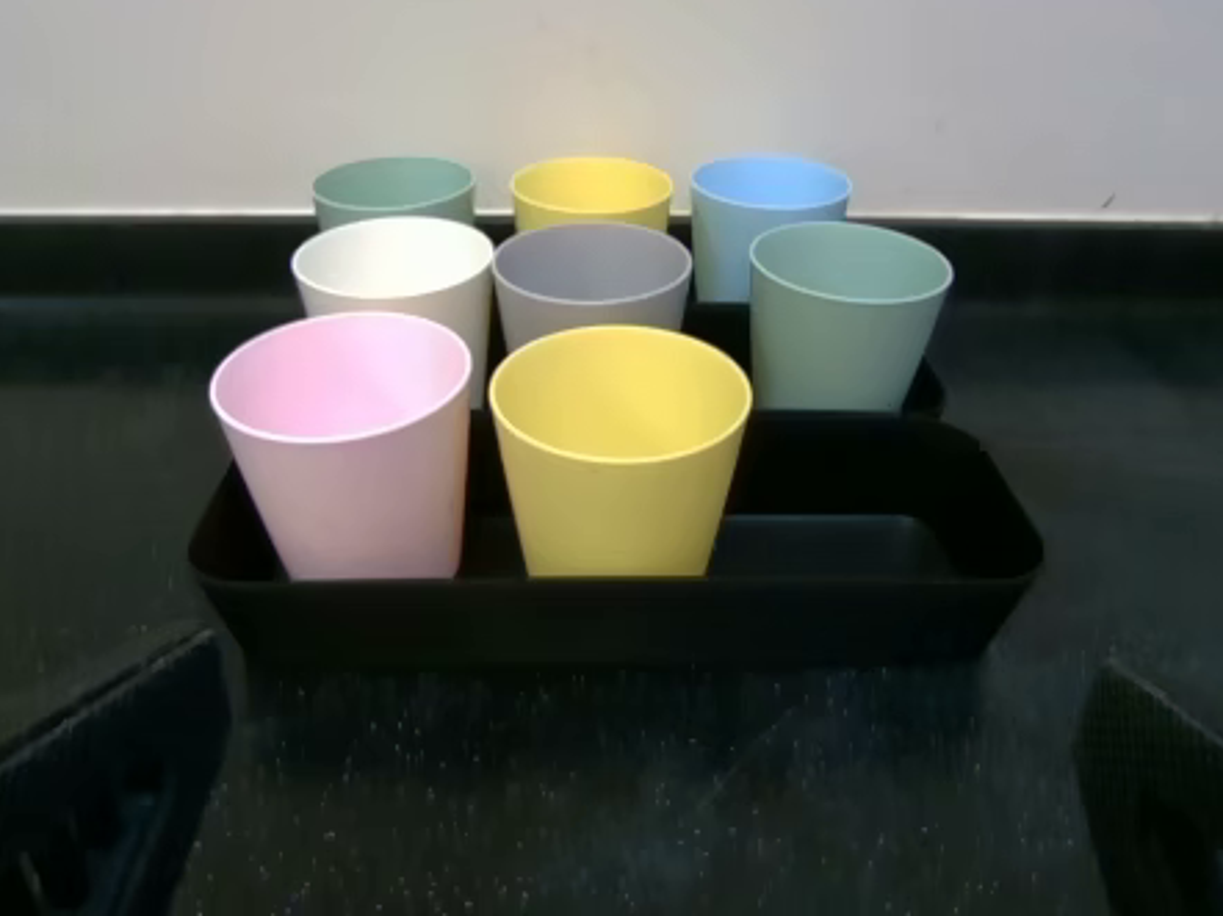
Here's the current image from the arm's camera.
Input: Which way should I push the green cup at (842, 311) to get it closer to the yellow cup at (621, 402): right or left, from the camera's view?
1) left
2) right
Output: 1) left
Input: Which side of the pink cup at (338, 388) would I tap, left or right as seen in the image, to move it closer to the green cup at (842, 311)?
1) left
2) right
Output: 1) left
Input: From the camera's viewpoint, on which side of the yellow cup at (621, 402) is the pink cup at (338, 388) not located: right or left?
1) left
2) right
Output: 2) right
